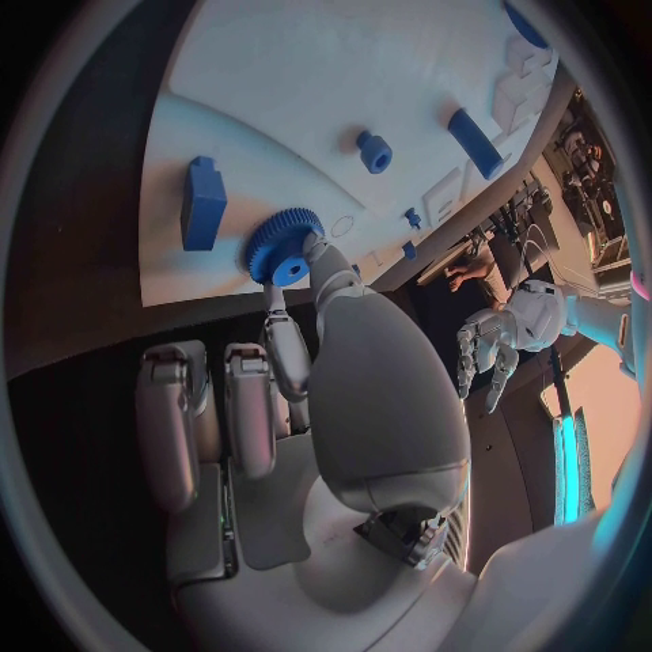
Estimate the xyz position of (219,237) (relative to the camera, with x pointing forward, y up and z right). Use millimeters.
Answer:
(93, 42, -59)

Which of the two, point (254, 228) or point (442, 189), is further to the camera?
point (442, 189)

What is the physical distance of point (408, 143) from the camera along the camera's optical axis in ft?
0.271

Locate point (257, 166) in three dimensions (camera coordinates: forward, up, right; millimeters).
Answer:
(71, 60, -30)

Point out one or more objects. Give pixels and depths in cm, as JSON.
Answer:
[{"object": "gear", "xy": [281, 246], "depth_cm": 11.3}, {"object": "blue block", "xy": [201, 200], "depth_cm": 4.6}]

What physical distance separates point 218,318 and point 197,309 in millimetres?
38

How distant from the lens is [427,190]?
0.159 meters

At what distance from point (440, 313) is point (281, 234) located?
2.958m

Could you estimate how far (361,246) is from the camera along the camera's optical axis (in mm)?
208

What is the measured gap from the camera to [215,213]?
0.053m

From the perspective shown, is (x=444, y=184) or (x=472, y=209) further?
(x=472, y=209)

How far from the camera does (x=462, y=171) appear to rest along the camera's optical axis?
14.6 cm

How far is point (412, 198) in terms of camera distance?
6.36 inches

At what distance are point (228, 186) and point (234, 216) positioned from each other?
0.018 m

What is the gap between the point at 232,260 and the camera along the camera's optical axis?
0.384 ft

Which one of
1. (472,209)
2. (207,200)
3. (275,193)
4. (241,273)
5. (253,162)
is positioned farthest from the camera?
(472,209)

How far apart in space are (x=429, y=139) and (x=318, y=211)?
0.291 feet

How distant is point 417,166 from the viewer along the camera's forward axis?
0.110 meters
